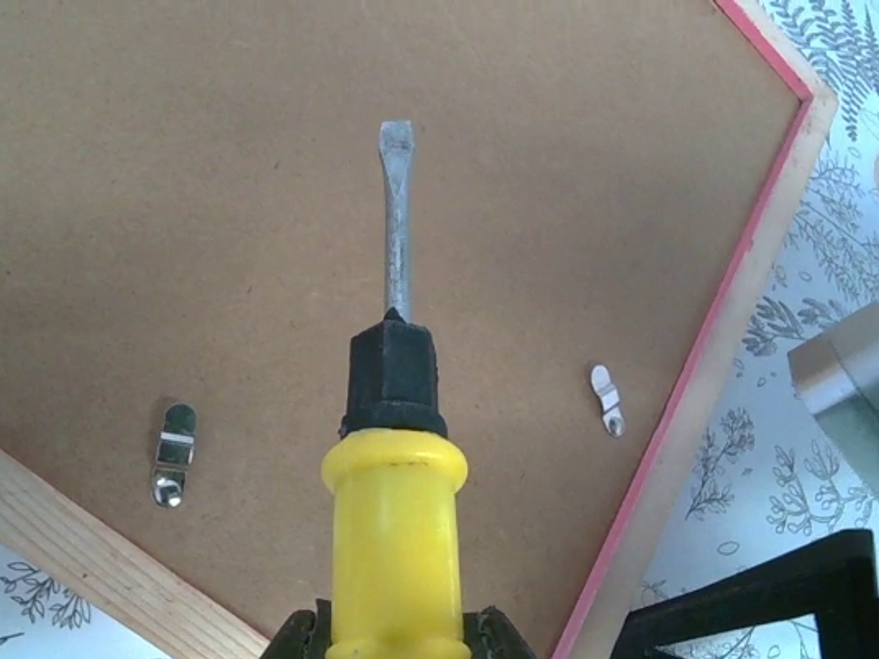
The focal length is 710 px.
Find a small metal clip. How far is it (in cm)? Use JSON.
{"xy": [599, 377], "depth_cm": 22.6}
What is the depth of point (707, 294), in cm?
25.8
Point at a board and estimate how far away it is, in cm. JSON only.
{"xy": [50, 189], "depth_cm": 16.5}
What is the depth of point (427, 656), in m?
0.075
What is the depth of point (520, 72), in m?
0.238
